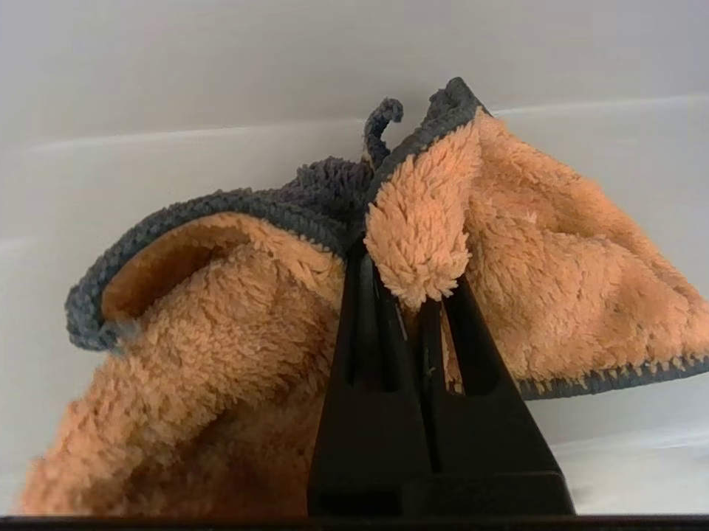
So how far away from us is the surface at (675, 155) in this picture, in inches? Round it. 7
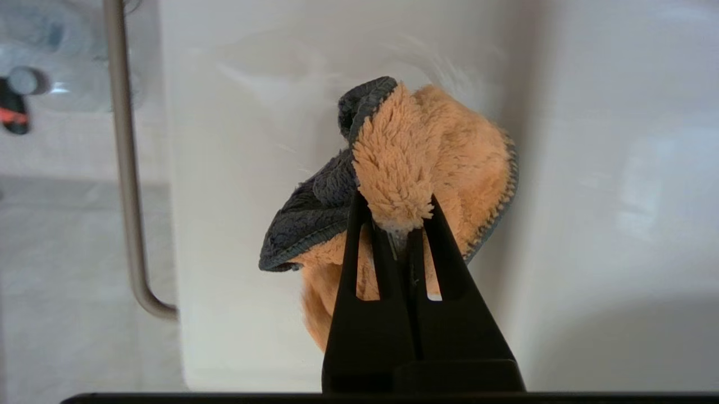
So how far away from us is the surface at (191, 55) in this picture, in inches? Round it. 10
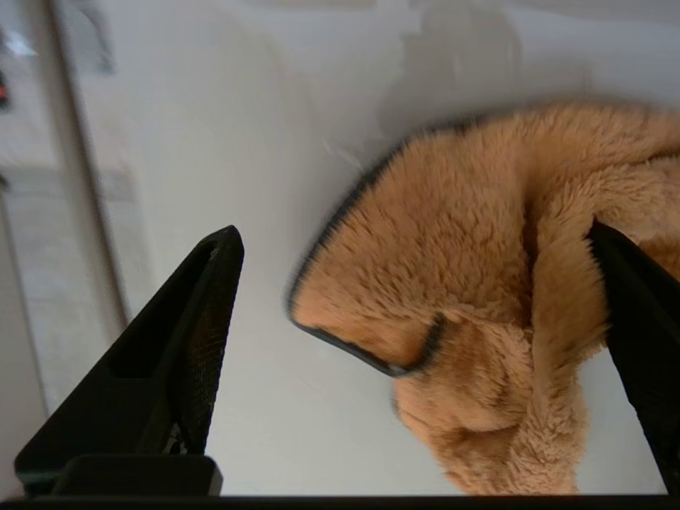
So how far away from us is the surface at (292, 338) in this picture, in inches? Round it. 8
